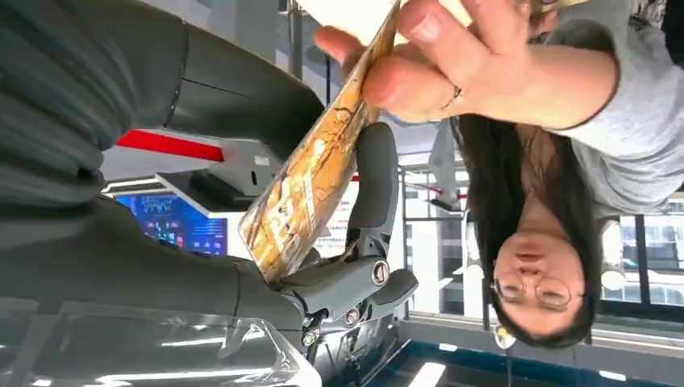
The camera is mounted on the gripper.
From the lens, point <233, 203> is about 1008 mm away.
